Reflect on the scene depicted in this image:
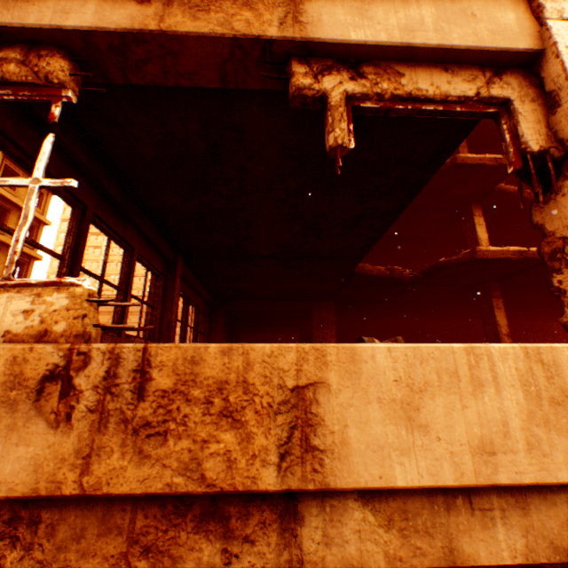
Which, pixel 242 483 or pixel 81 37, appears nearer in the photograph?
pixel 242 483

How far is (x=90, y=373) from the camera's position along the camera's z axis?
144cm

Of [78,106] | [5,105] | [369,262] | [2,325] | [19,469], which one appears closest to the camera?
[19,469]

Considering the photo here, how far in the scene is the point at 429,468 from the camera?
139 cm

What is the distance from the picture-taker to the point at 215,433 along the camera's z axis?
54.8 inches

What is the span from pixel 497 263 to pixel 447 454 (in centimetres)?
833

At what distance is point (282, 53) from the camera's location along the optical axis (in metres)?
2.30

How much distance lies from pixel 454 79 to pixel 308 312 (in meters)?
12.5

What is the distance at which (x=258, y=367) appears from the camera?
4.89 feet

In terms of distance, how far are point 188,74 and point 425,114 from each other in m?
2.05

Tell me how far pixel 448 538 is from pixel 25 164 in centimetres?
449

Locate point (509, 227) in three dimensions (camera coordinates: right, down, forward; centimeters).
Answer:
(972, -242, 1222)

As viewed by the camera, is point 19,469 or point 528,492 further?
point 528,492

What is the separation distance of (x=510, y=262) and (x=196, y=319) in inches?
377

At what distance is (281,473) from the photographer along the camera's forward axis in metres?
1.36

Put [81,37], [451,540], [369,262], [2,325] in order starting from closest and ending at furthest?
[451,540], [2,325], [81,37], [369,262]

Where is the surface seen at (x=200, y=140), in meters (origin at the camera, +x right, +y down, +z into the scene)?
(-1.04, -1.78, 3.52)

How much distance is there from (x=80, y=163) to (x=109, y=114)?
787mm

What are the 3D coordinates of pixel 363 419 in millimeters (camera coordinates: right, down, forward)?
(404, 688, 1443)

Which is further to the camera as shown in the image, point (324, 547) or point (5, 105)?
point (5, 105)

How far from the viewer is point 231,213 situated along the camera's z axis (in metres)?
5.18

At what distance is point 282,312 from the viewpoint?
1439 cm

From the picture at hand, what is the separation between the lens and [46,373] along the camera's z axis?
4.70 ft
